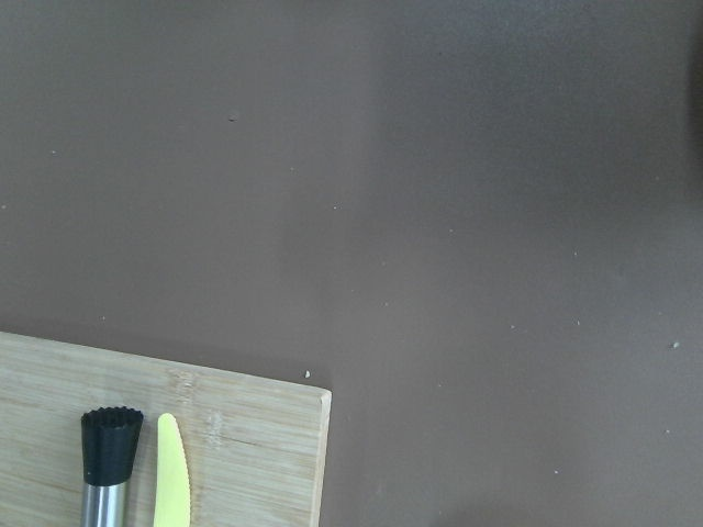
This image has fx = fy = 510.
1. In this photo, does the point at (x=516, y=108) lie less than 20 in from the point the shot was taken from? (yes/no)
Yes
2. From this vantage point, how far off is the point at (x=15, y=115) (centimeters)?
About 34.8 cm
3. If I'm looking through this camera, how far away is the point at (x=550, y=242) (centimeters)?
About 26.8 cm
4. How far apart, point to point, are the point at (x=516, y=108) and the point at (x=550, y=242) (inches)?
About 2.9 in
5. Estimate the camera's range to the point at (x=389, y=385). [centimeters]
About 28.7 cm
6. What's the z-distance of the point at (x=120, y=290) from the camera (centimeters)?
About 32.7 cm
